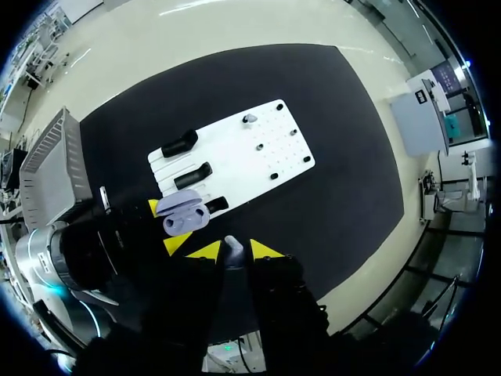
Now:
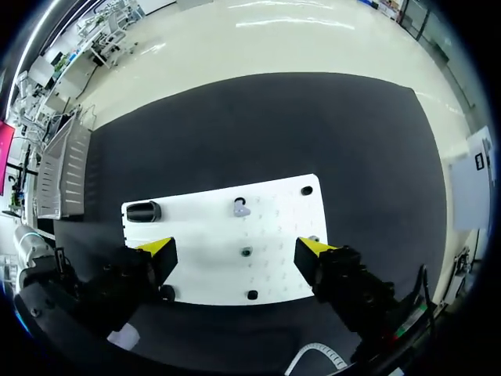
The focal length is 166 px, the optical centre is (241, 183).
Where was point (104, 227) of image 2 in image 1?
[127, 188]
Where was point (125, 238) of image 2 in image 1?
[157, 183]
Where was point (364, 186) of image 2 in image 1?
[310, 103]
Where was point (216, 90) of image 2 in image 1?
[203, 63]
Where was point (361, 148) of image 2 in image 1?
[302, 84]
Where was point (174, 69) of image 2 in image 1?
[157, 53]
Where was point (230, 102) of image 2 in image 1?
[216, 69]
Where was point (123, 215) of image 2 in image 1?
[151, 162]
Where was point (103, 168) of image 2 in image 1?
[110, 140]
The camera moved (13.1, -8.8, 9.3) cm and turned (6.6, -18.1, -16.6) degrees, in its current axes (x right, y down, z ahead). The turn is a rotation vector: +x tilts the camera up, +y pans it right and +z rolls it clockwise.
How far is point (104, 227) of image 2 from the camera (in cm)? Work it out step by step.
Match in image 1: (127, 188)
Lens distortion: too large to triangulate
Depth by eye ≈ 22.7 cm
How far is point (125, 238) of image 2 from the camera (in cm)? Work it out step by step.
Match in image 1: (157, 183)
Lens distortion: too large to triangulate
Depth by eye ≈ 21.2 cm
